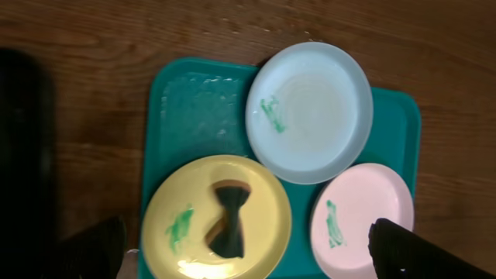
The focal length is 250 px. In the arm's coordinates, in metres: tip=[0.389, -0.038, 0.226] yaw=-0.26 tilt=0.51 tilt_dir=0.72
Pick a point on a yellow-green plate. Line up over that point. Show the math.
Yellow-green plate: at (183, 214)
Going straight down, the gripper lands at: (194, 161)
Offset right in the image ≈ -0.012 m
Offset up in the image ≈ -0.068 m
Image right, in the arm's axes = (cos(yaw), sin(yaw)) = (cos(-0.26), sin(-0.26)) = (0.966, -0.257)
Image up, in the arm's axes = (-sin(yaw), cos(yaw)) = (0.257, 0.966)
Move = offset right * image right + offset up * image up = -0.012 * (0.966, -0.257) + (-0.068) * (0.257, 0.966) = (-0.029, -0.063) m
Goal = tip + move = (0.389, -0.038) + (-0.029, -0.063) = (0.360, -0.101) m
Distance to move = sqrt((-0.029)^2 + (-0.063)^2) = 0.069 m
Already lined up (within 0.02 m)? 0.069 >= 0.02, so no
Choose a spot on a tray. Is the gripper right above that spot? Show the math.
Tray: at (200, 87)
Going straight down, the gripper lands at: (194, 161)
Offset right in the image ≈ 0.009 m
Offset up in the image ≈ 0.091 m
Image right, in the arm's axes = (cos(yaw), sin(yaw)) = (cos(-0.26), sin(-0.26)) = (0.966, -0.257)
Image up, in the arm's axes = (-sin(yaw), cos(yaw)) = (0.257, 0.966)
Move = offset right * image right + offset up * image up = 0.009 * (0.966, -0.257) + 0.091 * (0.257, 0.966) = (0.032, 0.086) m
Goal = tip + move = (0.389, -0.038) + (0.032, 0.086) = (0.421, 0.048) m
Distance to move = sqrt(0.032^2 + 0.086^2) = 0.092 m
Lined up (within 0.02 m)? 0.092 >= 0.02, so no
